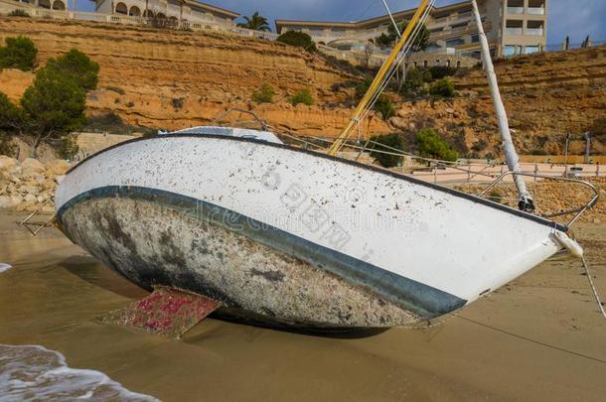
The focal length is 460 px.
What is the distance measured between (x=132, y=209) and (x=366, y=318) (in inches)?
83.2

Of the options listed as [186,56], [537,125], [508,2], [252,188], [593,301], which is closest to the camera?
[252,188]

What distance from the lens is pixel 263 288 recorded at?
3449mm

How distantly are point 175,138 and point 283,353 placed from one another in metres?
1.96

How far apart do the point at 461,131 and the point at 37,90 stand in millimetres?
30797

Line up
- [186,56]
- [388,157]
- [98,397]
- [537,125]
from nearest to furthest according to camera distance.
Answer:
1. [98,397]
2. [388,157]
3. [537,125]
4. [186,56]

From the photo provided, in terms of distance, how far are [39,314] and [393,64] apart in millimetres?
5639

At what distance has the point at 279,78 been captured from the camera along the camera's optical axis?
46.1 meters

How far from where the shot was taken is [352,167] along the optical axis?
3.27 meters

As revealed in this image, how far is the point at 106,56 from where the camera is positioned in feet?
144

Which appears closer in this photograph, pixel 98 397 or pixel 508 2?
pixel 98 397

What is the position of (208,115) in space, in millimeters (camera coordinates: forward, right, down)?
(39062, -8097, -7291)

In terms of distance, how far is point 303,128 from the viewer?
38156 millimetres

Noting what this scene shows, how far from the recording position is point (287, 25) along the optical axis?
7106 centimetres

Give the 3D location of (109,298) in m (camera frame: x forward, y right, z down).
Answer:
(5.08, -2.14, 1.08)

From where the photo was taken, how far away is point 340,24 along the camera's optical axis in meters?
72.9

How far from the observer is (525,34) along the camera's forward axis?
54031 millimetres

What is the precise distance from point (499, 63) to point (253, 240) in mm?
50414

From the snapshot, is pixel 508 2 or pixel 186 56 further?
pixel 508 2

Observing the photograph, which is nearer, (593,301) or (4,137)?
(593,301)

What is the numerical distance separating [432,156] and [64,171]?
1875 cm

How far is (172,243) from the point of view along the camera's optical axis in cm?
369

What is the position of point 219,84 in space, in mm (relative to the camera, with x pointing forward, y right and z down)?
(44875, -8230, -11395)
